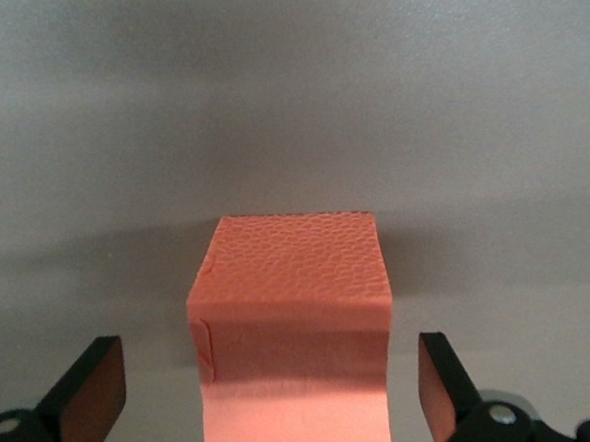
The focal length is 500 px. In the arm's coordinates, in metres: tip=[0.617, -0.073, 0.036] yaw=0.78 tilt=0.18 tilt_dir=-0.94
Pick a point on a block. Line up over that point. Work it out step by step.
Block: pixel (289, 302)
Where the gripper would land: (272, 344)
Gap right in the picture ≈ 0.007 m
Gap up in the picture ≈ 0.028 m
Picture right, in the arm's axes = (cos(yaw), sin(yaw)) = (cos(0.78), sin(0.78)) = (0.711, 0.703)
Picture up, in the arm's axes = (-sin(yaw), cos(yaw)) = (-0.703, 0.711)
Move = gap right · picture right + gap up · picture up = 0.007 · (0.711, 0.703) + 0.028 · (-0.703, 0.711) = (-0.015, 0.025) m
Target = tip + move = (0.617, -0.073) + (-0.015, 0.025) = (0.602, -0.048) m
Length of the move = √((-0.015)² + 0.025²) = 0.029 m
Lined up before the move (within 0.02 m)? 0.029 ≥ 0.02, so no
